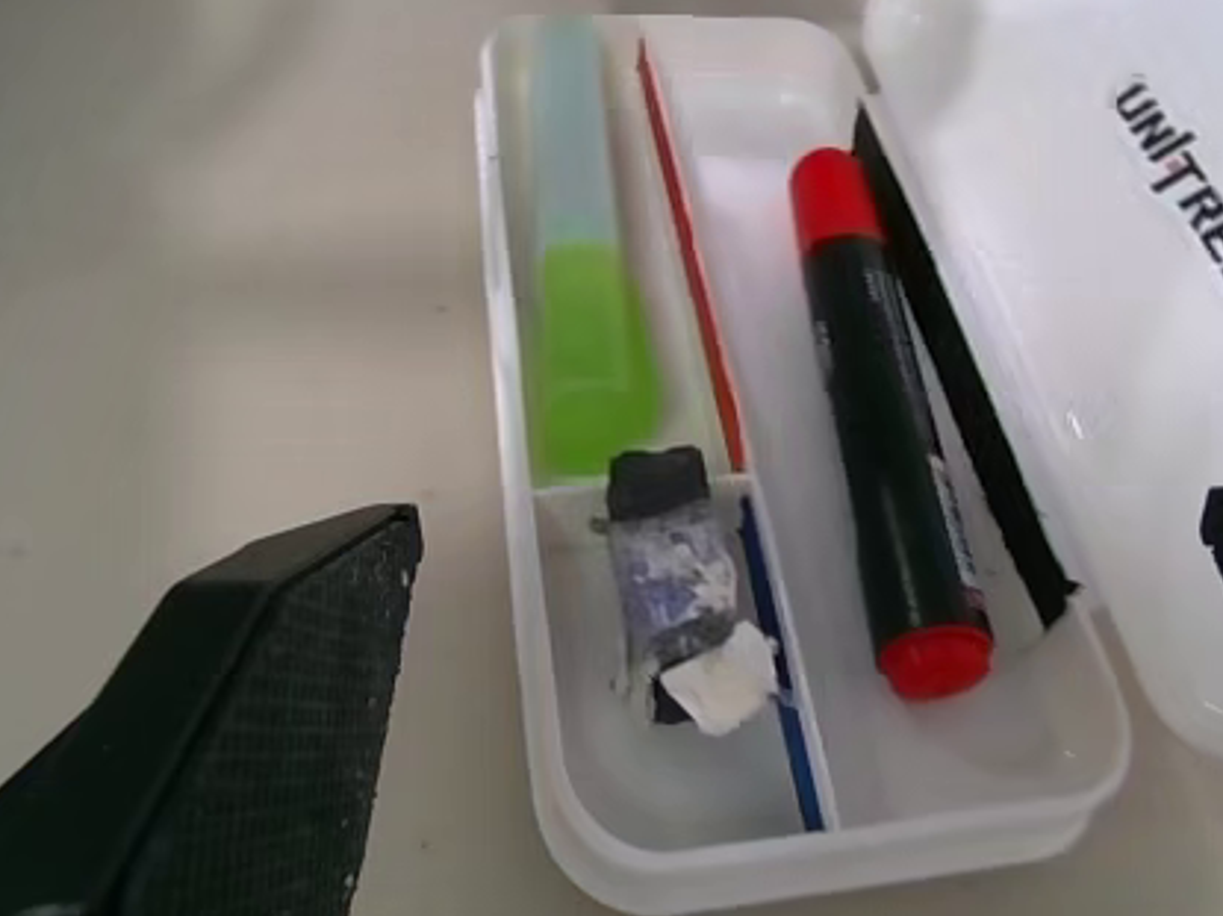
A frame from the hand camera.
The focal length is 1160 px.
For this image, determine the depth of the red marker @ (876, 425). The camera is 19.5 cm from the red marker @ (876, 425).
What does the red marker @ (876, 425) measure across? Best guess: 1.6 cm.
